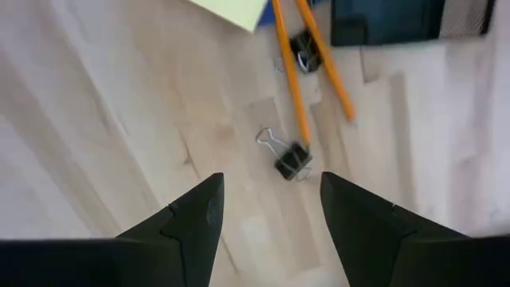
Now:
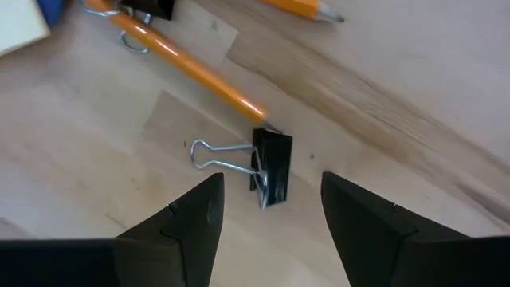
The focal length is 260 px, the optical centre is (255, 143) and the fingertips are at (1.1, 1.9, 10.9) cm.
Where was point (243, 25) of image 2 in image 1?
[324, 100]
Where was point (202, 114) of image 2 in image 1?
[280, 119]
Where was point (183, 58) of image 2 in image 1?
[297, 92]
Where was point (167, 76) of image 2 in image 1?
[281, 92]
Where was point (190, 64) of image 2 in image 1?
[298, 96]
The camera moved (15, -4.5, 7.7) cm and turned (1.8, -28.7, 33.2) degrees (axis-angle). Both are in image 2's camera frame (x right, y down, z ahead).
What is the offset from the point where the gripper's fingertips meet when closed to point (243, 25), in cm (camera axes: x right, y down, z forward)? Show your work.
Match in image 1: (324, 100)
Lens distortion: small
Without the rotation = (324, 100) rotated by (-1.8, 28.7, -33.2) degrees = (442, 15)
Shift in x = 442 - 243 = 199 px
Pixels from centre = 442 - 255 = 187 px
Depth = (focal length · move right - pixels from centre · move ahead) / shift = (260 · 15 - 187 · 7.7) / 199 = (3900 - 1439.9) / 199 = 2460.1 / 199 = 12.4 cm
Right of the camera = (x - centre x) · depth / focal length = (243 - 255) · 12.4 / 260 = -0.6 cm
Down from the camera = (y - centre y) · depth / focal length = (25 - 143) · 12.4 / 260 = -5.6 cm
From the fingertips = (right, down, depth) - fingertips = (-0.6, -5.6, 12.4) - (1.1, 1.9, 10.9) = (-1.7, -7.5, 1.5) cm
Is that point where the fingertips would close? no
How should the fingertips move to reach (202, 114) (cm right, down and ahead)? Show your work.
Match in image 1: (280, 119)
Lens distortion: small
Without the rotation = (280, 119) rotated by (-1.8, 28.7, -33.2) degrees = (402, 70)
Shift in x = 402 - 202 = 200 px
Pixels from centre = 402 - 255 = 147 px
Depth = (focal length · move right - pixels from centre · move ahead) / shift = (260 · 15 - 147 · 7.7) / 200 = (3900 - 1131.9) / 200 = 2768.1 / 200 = 13.8 cm
Right of the camera = (x - centre x) · depth / focal length = (202 - 255) · 13.8 / 260 = -2.8 cm
Down from the camera = (y - centre y) · depth / focal length = (114 - 143) · 13.8 / 260 = -1.5 cm
From the fingertips = (right, down, depth) - fingertips = (-2.8, -1.5, 13.8) - (1.1, 1.9, 10.9) = (-3.9, -3.4, 2.9) cm
Is that point where the fingertips would close? no
